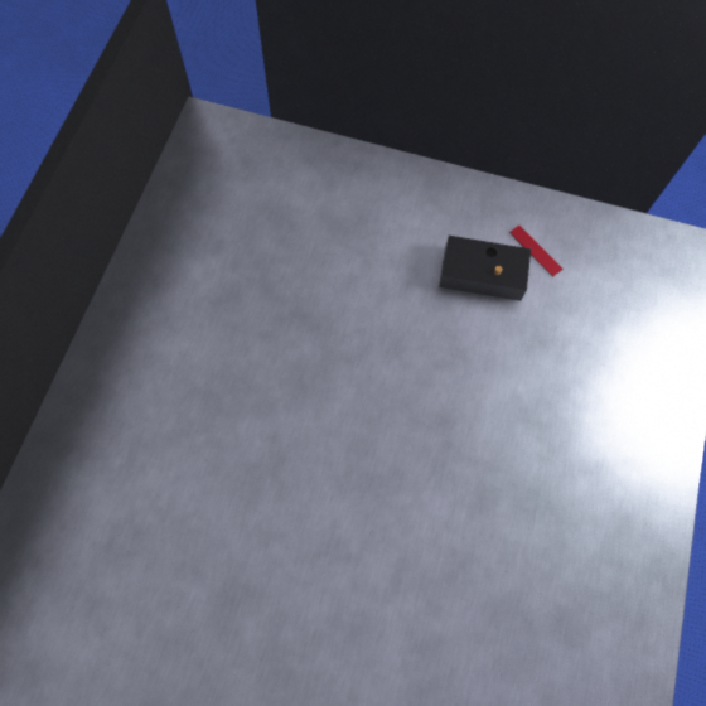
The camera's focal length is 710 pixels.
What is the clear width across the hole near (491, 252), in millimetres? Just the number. 16
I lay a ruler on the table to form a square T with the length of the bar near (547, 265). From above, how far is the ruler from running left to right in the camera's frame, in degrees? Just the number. 41
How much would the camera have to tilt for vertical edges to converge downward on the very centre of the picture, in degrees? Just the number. 21
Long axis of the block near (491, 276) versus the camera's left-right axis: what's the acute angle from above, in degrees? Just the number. 10
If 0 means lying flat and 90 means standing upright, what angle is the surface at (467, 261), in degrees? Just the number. 0
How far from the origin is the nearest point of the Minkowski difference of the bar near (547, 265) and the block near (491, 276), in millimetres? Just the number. 13
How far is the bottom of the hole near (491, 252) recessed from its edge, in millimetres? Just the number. 10
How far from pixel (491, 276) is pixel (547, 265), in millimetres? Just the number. 104
